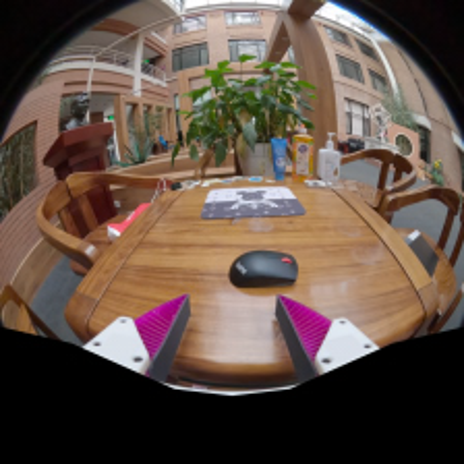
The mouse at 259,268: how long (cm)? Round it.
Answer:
9 cm
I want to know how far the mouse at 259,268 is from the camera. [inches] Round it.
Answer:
9 in
